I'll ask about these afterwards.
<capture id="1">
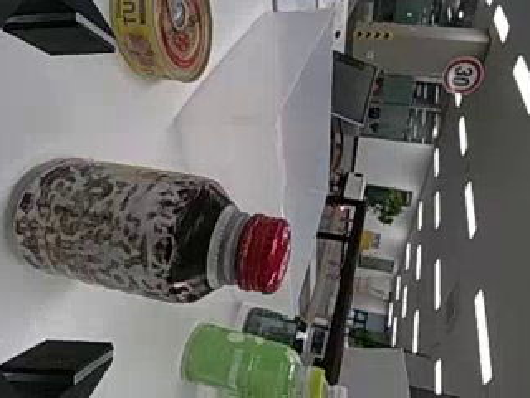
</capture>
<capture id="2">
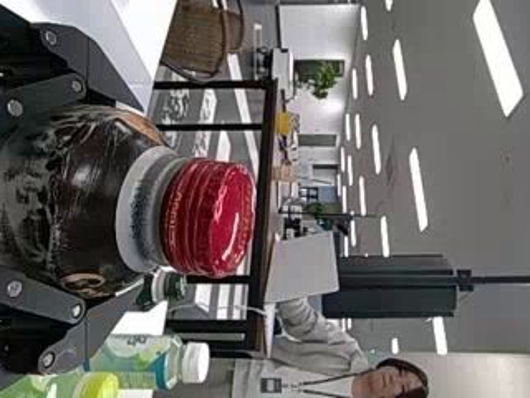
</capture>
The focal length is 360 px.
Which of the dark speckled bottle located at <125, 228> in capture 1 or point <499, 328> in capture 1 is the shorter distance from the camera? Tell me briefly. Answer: Should be the dark speckled bottle located at <125, 228> in capture 1.
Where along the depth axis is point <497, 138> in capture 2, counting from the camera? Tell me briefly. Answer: Looks like 295.5 cm.
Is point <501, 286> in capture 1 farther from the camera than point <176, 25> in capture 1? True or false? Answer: true
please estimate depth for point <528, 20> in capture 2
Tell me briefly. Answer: Around 252.1 cm.
